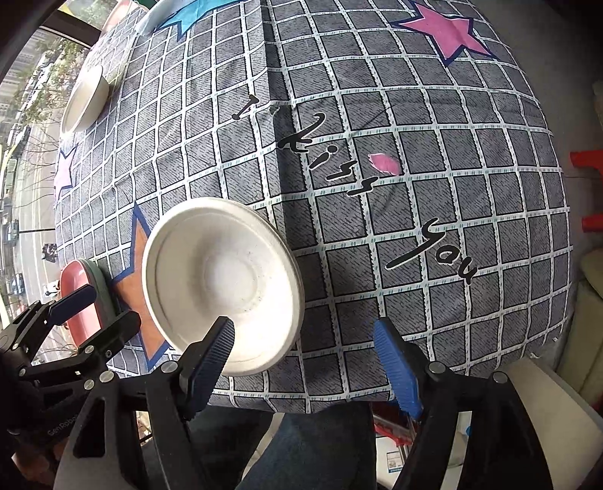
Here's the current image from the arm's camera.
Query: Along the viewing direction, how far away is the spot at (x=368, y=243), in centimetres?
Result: Approx. 18.8 centimetres
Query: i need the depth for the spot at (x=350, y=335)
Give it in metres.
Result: Approx. 0.192 metres
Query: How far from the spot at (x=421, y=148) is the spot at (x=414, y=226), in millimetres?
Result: Approx. 72 millimetres
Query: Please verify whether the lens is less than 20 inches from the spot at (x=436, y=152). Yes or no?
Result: Yes
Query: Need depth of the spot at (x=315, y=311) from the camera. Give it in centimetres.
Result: Approx. 19.6 centimetres
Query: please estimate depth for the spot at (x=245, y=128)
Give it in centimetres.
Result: Approx. 19.8 centimetres
